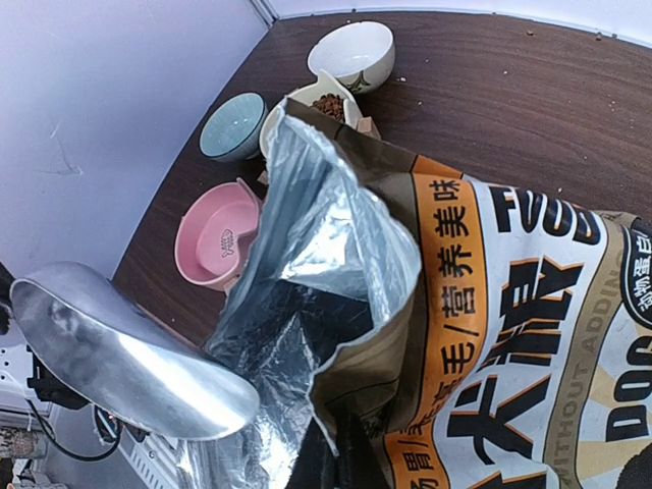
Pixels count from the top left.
the teal bowl @ (232, 124) observed depth: 48.9 cm
the white bowl @ (351, 53) z distance from camera: 43.6 cm
distance from camera to the cream bowl @ (326, 102): 40.1 cm
lens-to-pink bowl @ (216, 239) distance: 41.3 cm
